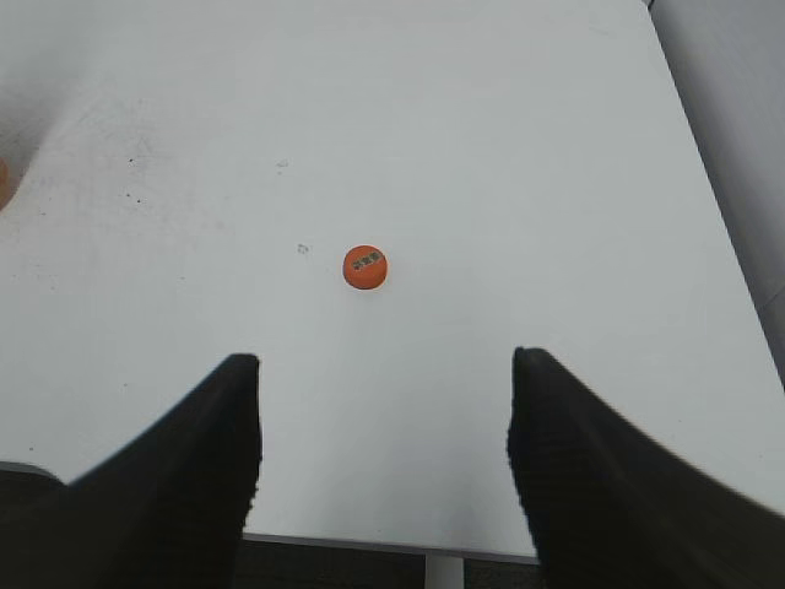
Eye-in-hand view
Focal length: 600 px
Grasp planning: width of the cap near (366, 265), in mm? Answer in JSON.
Answer:
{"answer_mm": 28}
I need the actual distance from the table near (515, 184) to the cap near (366, 265), not the on-screen one. [mm] Answer in JSON.
Answer:
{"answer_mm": 149}
